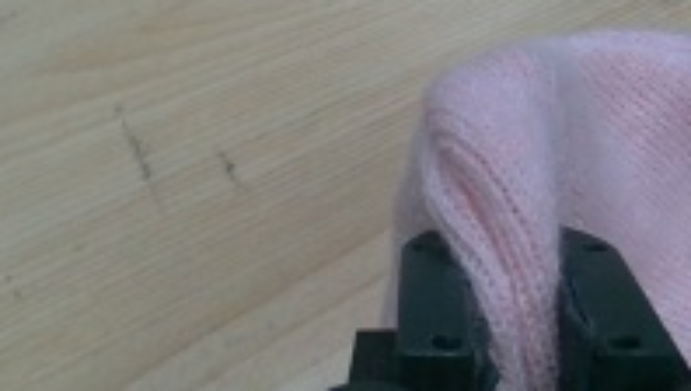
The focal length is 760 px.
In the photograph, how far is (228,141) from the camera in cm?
22.2

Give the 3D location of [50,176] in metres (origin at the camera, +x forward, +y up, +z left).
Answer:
(0.223, 0.005, 0.082)

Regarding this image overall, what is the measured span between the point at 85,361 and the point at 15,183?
61 millimetres

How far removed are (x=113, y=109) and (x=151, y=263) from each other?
0.180 feet

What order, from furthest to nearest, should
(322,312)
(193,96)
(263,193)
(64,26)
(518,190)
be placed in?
(64,26), (193,96), (263,193), (322,312), (518,190)

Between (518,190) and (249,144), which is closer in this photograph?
(518,190)

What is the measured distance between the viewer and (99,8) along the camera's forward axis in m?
0.26

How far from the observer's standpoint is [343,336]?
186 mm

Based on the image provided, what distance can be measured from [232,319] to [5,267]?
6.4cm

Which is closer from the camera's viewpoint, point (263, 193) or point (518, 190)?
point (518, 190)

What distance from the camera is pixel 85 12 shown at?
256 mm

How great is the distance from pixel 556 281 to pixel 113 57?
0.19 m

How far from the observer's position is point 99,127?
9.07 inches

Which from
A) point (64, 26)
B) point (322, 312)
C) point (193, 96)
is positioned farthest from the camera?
point (64, 26)

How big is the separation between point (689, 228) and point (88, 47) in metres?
0.19

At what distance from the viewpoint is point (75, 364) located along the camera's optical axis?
0.19 m

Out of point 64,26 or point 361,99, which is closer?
point 361,99

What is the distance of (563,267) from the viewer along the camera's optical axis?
0.300 feet

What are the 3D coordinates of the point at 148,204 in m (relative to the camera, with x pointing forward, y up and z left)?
(0.214, -0.003, 0.053)

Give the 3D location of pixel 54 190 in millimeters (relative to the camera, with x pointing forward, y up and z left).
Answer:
(220, 1, 80)

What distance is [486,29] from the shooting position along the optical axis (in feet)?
0.76

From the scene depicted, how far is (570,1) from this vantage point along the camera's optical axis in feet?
0.77

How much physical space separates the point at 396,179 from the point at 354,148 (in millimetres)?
16
